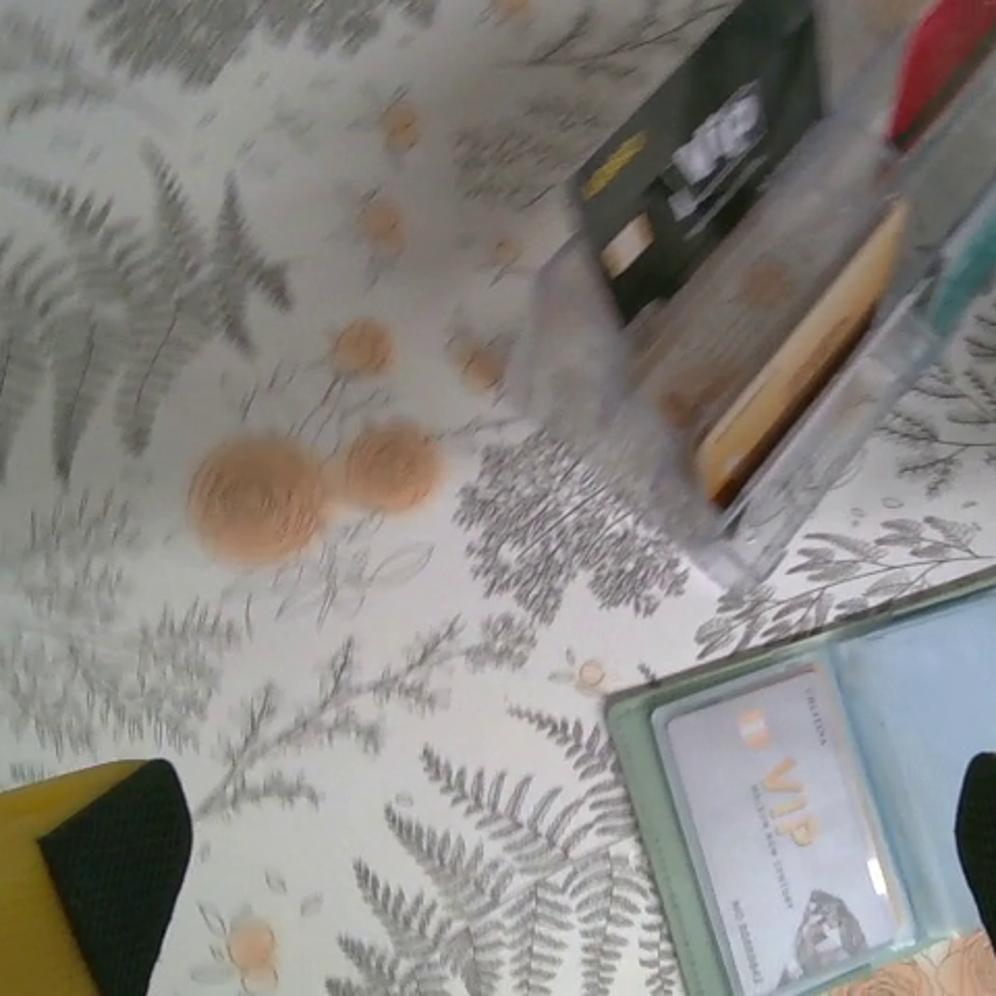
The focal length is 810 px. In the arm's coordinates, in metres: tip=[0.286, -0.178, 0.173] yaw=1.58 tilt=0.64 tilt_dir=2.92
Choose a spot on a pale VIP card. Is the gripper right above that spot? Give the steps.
Pale VIP card: pixel (781, 806)
Where the gripper would land: (481, 699)
Gap right in the picture: about 0.092 m
Gap up in the picture: about -0.035 m
Picture right, in the arm's axes = (cos(yaw), sin(yaw)) = (cos(1.58), sin(1.58)) = (-0.009, 1.000)
Picture up, in the arm's axes = (-sin(yaw), cos(yaw)) = (-1.000, -0.009)
Move = gap right * picture right + gap up * picture up = 0.092 * (-0.009, 1.000) + (-0.035) * (-1.000, -0.009) = (0.034, 0.092) m
New position = tip + move = (0.286, -0.178) + (0.034, 0.092) = (0.320, -0.086) m
Length of the move = sqrt(0.034^2 + 0.092^2) = 0.098 m
Lined up (within 0.02 m)? 0.098 >= 0.02, so no
